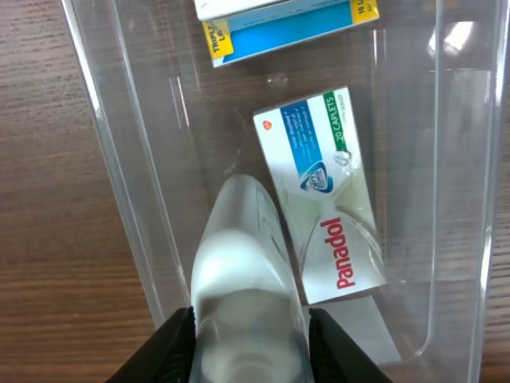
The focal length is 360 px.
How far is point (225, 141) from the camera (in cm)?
22.2
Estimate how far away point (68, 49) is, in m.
0.21
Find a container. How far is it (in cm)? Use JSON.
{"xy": [420, 61], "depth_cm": 20.3}
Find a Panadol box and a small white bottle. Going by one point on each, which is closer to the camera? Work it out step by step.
Panadol box: at (306, 130), depth ≈ 18.8 cm
Small white bottle: at (252, 359), depth ≈ 8.1 cm
Comparison: 8.1 < 18.8
Answer: small white bottle
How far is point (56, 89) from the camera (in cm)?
21.4
